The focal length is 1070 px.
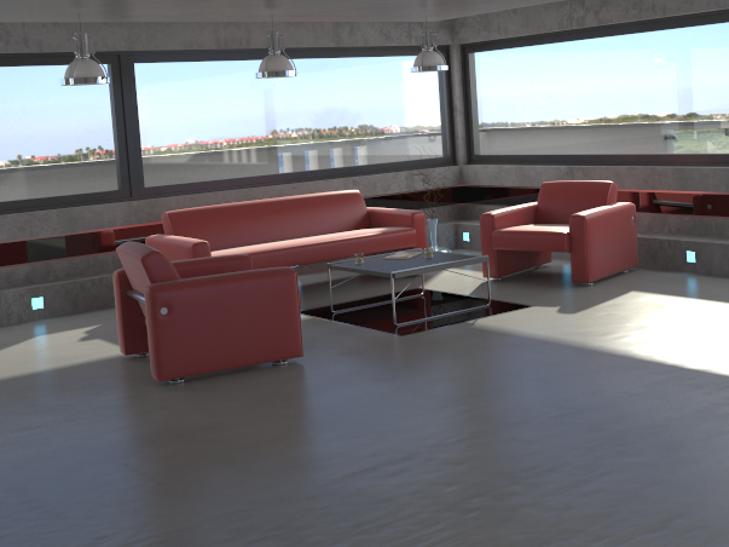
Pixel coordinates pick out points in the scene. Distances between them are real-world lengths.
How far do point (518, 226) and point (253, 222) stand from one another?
2.61m

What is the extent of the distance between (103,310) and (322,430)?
4.94 metres

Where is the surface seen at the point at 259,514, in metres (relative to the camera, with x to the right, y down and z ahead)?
(-0.45, 1.05, 4.80)

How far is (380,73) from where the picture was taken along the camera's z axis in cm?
1260

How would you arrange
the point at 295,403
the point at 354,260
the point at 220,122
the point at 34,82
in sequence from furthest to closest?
the point at 220,122, the point at 34,82, the point at 354,260, the point at 295,403

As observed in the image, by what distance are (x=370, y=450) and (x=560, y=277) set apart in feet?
16.9

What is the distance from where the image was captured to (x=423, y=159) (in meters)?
13.0

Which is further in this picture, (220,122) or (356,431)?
(220,122)

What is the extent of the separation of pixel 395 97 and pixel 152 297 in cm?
633

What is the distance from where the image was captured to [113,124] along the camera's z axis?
10823mm

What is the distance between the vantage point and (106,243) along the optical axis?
35.3ft

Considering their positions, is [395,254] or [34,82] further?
[34,82]

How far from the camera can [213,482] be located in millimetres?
5273

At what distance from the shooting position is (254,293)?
7371 millimetres

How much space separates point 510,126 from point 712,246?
140 inches

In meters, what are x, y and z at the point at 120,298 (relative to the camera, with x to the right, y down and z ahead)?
(-1.78, 0.17, 8.01)

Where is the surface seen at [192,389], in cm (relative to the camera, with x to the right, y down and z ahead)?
(-111, 74, 710)

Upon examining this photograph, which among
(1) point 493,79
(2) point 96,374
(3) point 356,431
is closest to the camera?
(3) point 356,431

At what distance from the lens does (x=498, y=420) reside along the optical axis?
19.3ft

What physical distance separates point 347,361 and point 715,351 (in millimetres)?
2484

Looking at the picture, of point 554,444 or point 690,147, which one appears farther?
point 690,147

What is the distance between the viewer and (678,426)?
552 centimetres

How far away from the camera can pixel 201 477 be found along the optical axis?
211 inches
